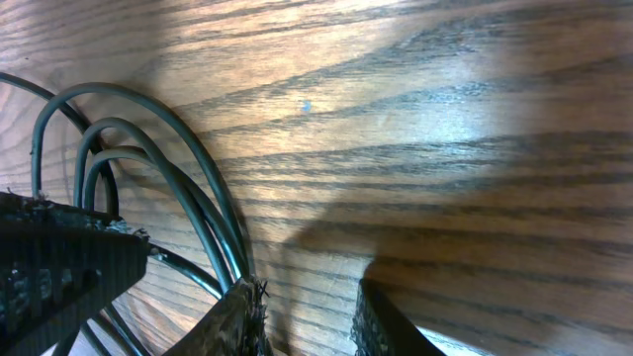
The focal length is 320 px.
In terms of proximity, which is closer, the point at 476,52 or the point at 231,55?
the point at 476,52

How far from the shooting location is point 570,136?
6.2 cm

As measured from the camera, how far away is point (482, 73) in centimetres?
6.7

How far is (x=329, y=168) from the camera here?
0.300ft

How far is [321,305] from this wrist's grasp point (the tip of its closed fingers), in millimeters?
16

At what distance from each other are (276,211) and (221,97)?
41 millimetres

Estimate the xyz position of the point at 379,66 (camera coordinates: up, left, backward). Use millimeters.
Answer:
(26, -16, -77)

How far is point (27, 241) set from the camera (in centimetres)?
7.6

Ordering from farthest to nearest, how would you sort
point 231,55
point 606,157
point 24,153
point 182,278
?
1. point 24,153
2. point 182,278
3. point 231,55
4. point 606,157

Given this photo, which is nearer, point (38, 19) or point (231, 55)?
point (231, 55)

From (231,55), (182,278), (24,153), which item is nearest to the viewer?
(231,55)

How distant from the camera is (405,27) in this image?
0.235ft

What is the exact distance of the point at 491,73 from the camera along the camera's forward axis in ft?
0.216

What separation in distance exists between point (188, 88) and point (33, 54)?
0.114 m

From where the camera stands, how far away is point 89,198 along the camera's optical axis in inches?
6.18

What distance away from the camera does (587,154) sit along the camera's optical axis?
6.2 centimetres

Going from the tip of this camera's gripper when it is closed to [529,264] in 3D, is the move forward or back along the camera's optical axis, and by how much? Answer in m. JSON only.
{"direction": "back", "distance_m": 0.023}

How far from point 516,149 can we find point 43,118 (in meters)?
0.202

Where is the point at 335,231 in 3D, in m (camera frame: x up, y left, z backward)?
(-0.017, -0.007, -0.097)

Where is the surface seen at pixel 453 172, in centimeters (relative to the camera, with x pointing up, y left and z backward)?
(0.1, -3.3, -7.5)

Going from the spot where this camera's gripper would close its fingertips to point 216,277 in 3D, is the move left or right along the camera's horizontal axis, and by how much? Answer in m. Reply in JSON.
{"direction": "left", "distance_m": 0.040}

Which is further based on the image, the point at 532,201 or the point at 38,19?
the point at 38,19

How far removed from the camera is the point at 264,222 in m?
0.110

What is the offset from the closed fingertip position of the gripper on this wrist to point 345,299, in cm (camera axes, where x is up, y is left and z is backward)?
(-0.4, -1.0, -0.7)

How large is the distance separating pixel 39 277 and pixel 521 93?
120mm

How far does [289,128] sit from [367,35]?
0.110ft

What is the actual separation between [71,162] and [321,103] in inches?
6.18
